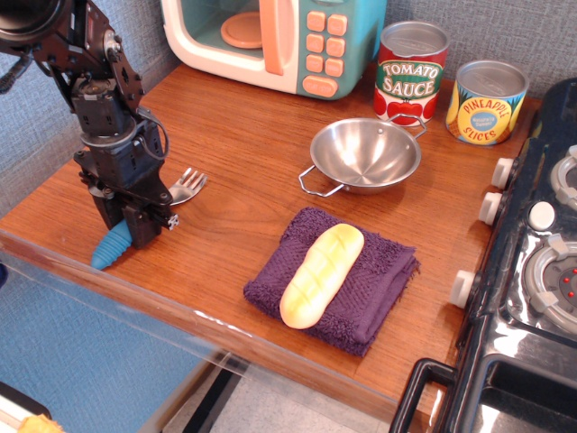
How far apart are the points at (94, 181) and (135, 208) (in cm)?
5.1
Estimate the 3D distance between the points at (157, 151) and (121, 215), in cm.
7.4
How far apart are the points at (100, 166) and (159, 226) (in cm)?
7.4
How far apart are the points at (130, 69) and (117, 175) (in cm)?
7.8
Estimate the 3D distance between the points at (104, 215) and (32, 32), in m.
0.208
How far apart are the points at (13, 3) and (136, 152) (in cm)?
16.8
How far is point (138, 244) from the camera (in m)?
0.453
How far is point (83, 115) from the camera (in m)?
0.376
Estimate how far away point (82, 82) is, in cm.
37.6
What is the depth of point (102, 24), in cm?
33.3
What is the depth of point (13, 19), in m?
0.268
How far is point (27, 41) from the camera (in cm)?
27.4
